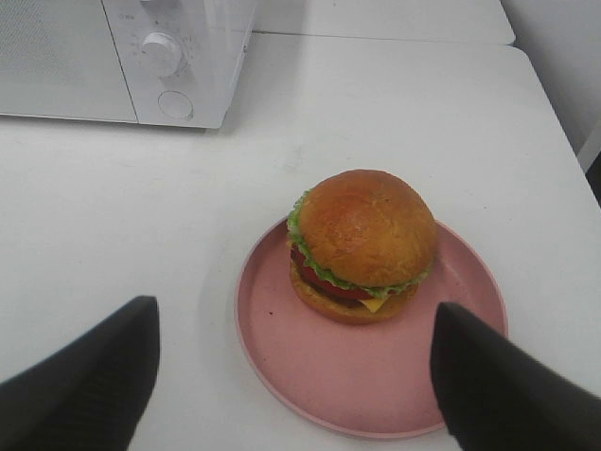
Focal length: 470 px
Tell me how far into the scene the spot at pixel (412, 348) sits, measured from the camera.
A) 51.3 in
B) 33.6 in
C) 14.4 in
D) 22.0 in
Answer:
C) 14.4 in
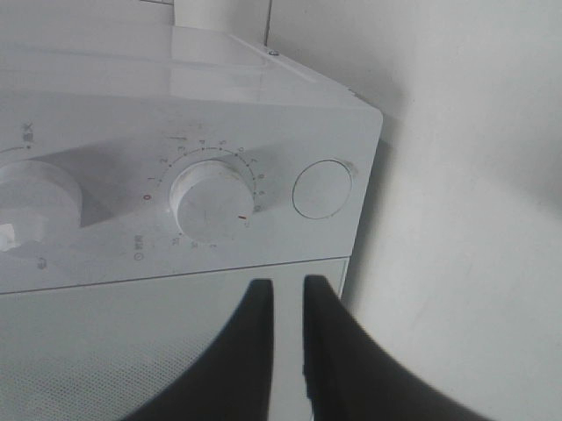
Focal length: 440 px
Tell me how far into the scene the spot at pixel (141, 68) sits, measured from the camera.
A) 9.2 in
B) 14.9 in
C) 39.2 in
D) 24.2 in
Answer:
A) 9.2 in
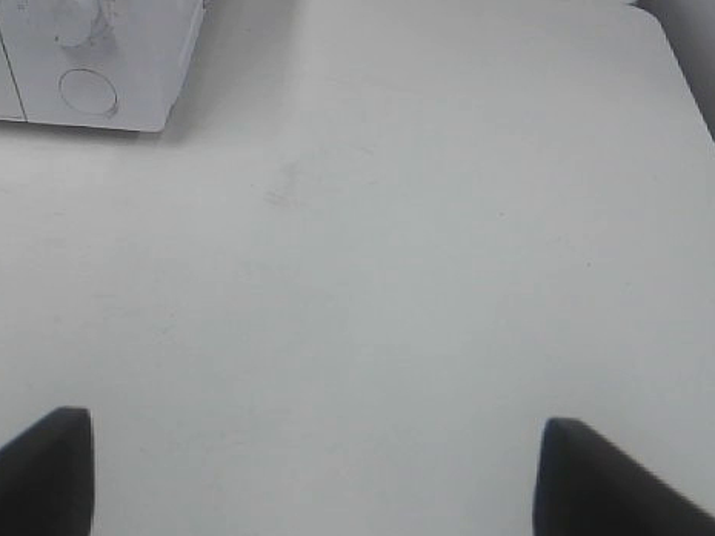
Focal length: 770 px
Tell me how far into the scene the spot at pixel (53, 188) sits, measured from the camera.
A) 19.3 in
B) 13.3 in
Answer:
A) 19.3 in
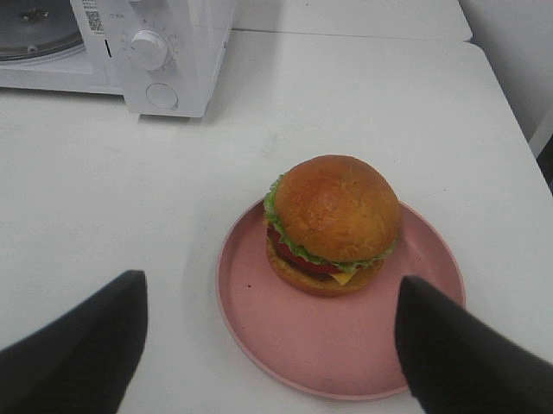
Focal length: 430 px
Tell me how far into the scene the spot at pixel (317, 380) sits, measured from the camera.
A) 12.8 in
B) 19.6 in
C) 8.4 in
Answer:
A) 12.8 in
